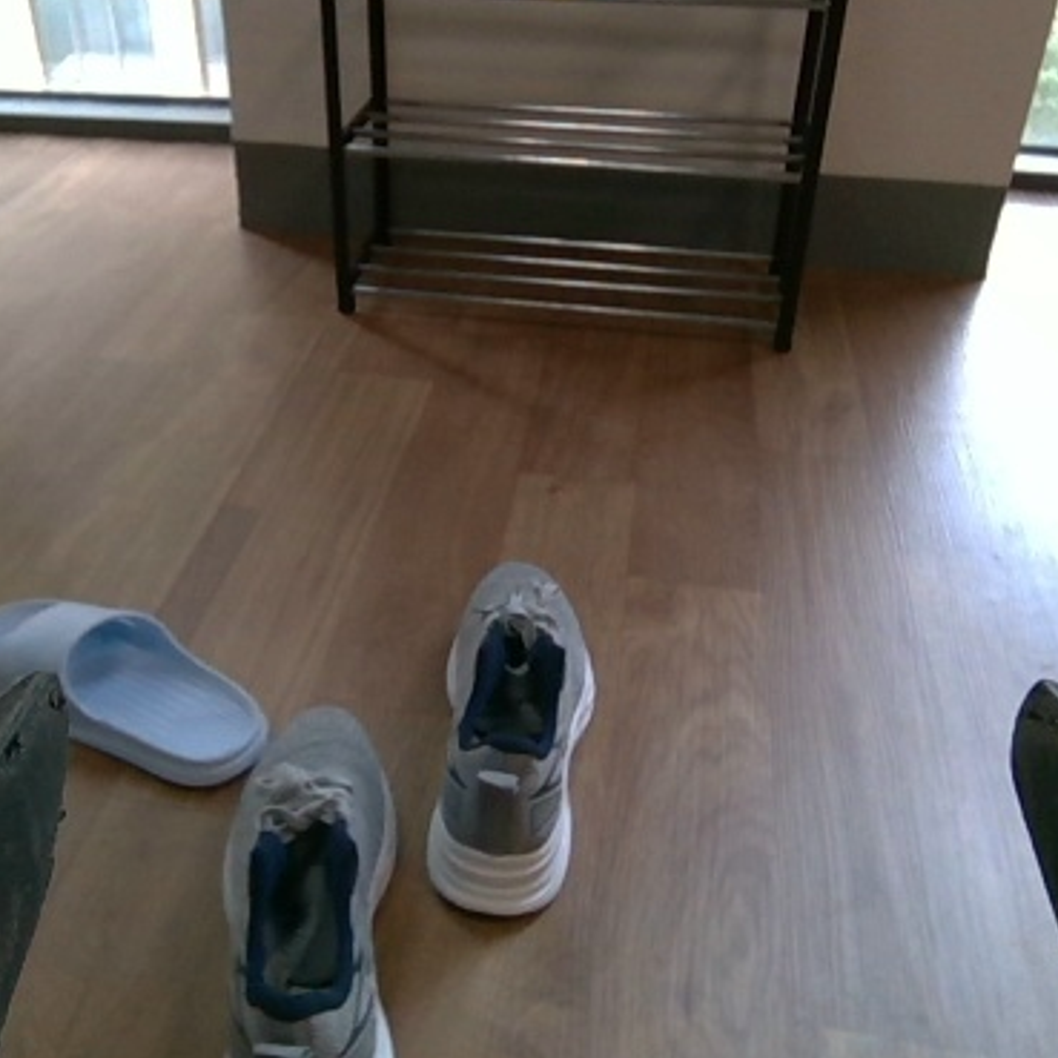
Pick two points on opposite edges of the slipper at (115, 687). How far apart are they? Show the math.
Real size ≈ 9.2 cm
Edge pixels: (88, 742), (151, 617)
Size in pixels = √((151 − 88)² + (742 − 617)²) = 140 px
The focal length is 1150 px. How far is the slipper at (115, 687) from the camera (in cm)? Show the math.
Distance from the camera = focal length × real size ÷ size in pixels = 1150 × 9.2 ÷ 140 = 75.6 cm
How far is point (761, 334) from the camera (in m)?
1.276
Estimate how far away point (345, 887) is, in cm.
51.9
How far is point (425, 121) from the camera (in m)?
1.410
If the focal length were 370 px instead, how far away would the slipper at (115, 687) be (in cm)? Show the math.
Distance from the camera = focal length × real size ÷ size in pixels = 370 × 9.2 ÷ 140 = 24.3 cm
